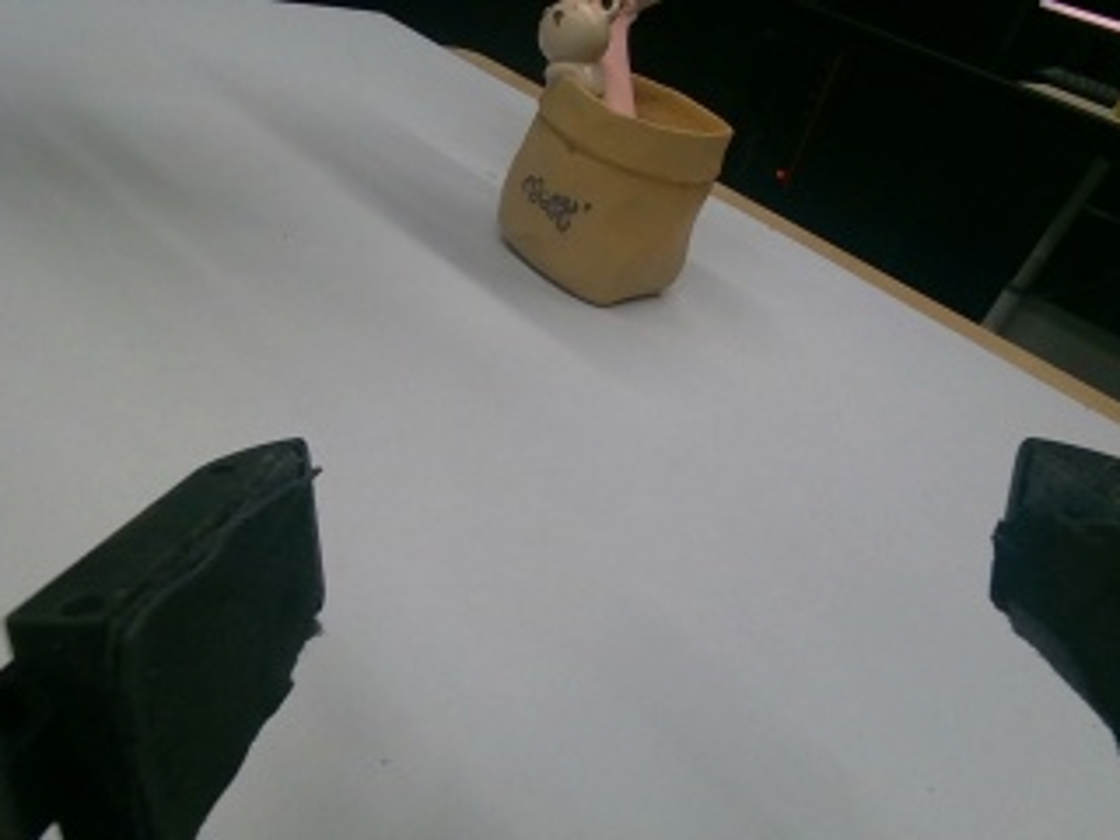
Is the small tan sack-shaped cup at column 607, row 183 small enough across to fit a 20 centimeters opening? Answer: yep
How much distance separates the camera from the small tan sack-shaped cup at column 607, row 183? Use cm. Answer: 28.9 centimeters
